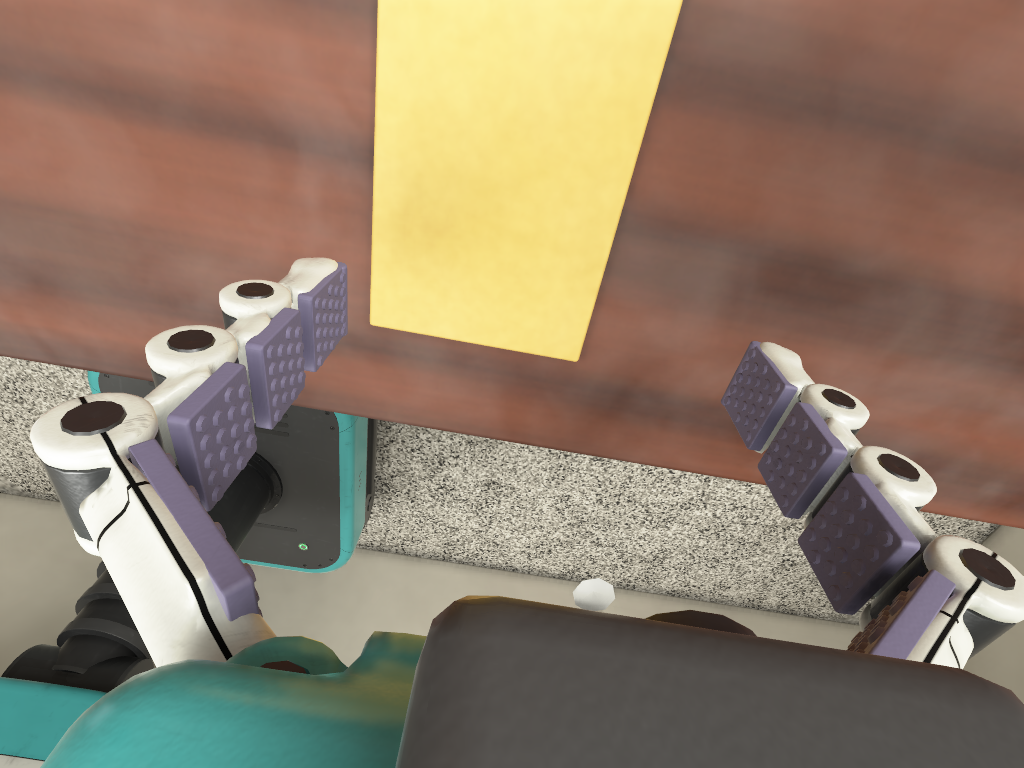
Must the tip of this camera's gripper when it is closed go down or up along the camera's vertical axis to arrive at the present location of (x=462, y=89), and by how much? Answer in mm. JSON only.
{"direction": "up", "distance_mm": 70}

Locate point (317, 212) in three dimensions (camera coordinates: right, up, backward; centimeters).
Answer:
(-6.5, 5.7, -16.8)

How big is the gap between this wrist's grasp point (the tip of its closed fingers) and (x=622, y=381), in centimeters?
6.1

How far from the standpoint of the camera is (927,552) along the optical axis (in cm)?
8.7

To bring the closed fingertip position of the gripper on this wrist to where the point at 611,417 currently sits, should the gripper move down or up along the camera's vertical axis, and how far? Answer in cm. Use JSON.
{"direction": "down", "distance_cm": 2.8}

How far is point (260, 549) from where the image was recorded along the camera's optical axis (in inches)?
43.67

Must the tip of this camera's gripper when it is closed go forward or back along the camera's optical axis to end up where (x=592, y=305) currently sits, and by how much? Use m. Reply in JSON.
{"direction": "forward", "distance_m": 0.030}

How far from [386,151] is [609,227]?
0.242 ft

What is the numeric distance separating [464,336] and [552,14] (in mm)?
101

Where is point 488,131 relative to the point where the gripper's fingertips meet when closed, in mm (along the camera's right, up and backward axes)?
(-17, 61, -1)

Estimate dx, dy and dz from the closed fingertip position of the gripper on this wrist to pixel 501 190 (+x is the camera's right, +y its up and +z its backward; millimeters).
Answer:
(-13, 47, -10)

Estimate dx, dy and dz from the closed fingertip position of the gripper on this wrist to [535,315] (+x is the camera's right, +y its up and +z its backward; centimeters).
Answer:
(-0.1, 1.0, -3.3)

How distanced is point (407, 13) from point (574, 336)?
0.109m

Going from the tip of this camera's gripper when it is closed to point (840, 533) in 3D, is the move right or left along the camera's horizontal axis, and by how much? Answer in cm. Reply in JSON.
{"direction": "right", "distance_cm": 5.6}

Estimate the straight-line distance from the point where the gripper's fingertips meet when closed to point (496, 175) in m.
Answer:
0.053

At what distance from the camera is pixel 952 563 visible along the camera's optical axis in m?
0.083

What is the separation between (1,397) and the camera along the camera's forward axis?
121.9 cm

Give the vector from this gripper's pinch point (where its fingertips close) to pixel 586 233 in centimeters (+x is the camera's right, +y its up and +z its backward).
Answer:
(1.5, 3.5, -1.6)

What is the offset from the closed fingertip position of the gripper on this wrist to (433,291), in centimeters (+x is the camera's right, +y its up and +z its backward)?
(-3.8, 1.8, -3.0)

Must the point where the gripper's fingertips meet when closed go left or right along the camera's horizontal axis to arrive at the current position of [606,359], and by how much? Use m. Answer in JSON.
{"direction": "right", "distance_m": 0.027}
